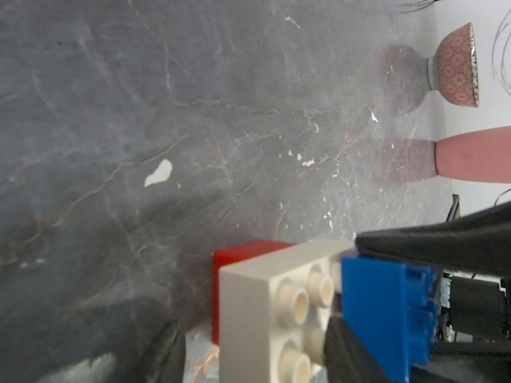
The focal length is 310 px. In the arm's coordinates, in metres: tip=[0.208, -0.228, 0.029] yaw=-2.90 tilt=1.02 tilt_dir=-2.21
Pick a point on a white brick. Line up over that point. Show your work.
White brick: at (258, 319)
Where the gripper would land: (251, 328)
Error right in the image: about -0.010 m, after correcting for the viewing angle (in raw pixels, the point is right of the landing spot)
Error up in the image: about 0.008 m
Image right, in the arm's axes = (cos(yaw), sin(yaw)) = (cos(-2.90), sin(-2.90)) = (-0.971, -0.239)
Image up, in the arm's axes = (-sin(yaw), cos(yaw)) = (0.239, -0.971)
Move = error right * image right + error up * image up = -0.010 * (-0.971, -0.239) + 0.008 * (0.239, -0.971) = (0.012, -0.005) m
Goal = tip + move = (0.208, -0.228) + (0.012, -0.005) = (0.220, -0.233) m
Length of the move = sqrt(0.012^2 + (-0.005)^2) = 0.013 m
Already lined up (within 0.02 m)? 0.013 < 0.02, so yes
